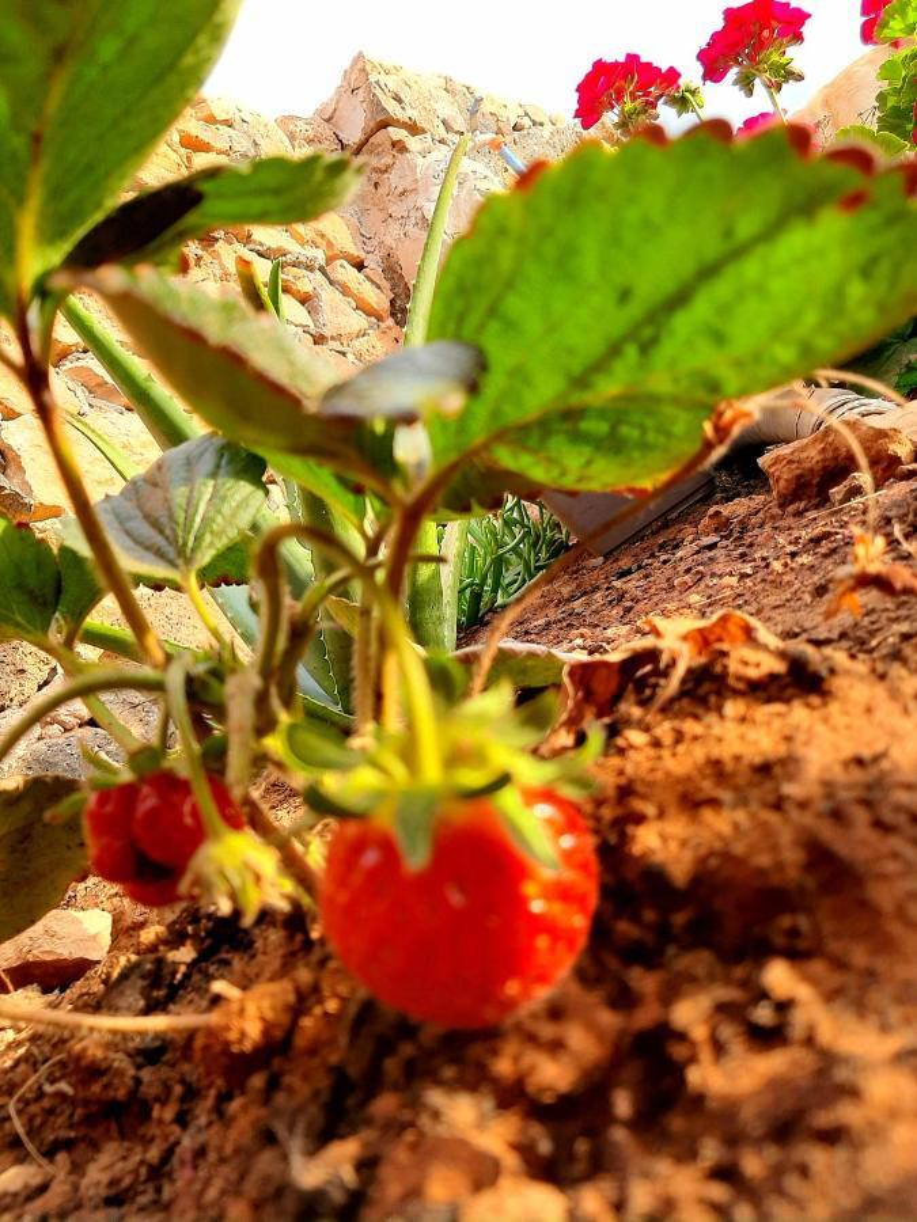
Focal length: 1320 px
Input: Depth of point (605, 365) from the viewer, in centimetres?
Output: Maybe 15.2 centimetres.
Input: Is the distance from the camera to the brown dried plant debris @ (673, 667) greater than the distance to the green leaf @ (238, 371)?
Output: yes
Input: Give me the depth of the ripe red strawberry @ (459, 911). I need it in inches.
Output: 5.3 inches, roughly.
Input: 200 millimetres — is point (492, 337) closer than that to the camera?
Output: yes
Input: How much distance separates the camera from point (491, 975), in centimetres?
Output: 13.6 centimetres.
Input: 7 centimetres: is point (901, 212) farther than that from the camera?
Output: yes
